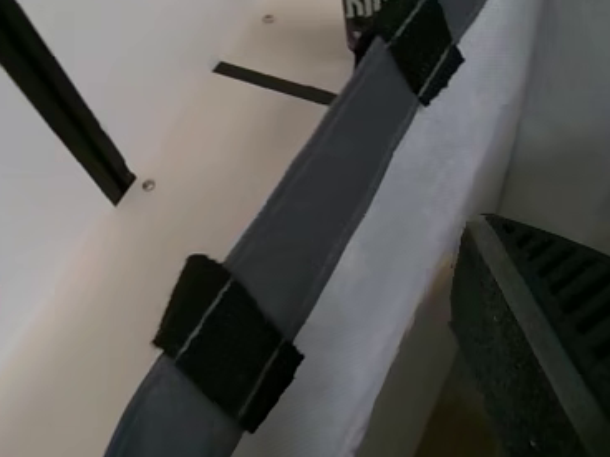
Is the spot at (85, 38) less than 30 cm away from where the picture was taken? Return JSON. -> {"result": false}
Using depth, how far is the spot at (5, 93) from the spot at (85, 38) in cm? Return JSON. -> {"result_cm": 9.0}
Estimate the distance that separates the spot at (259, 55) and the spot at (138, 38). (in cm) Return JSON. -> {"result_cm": 16.6}
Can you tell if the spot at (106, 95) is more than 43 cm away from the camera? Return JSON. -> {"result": true}
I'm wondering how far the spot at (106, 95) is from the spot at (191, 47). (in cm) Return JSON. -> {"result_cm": 13.0}
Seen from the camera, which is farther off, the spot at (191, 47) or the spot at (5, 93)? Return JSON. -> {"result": "spot at (191, 47)"}
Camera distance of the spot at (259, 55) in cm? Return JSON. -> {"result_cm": 73.0}
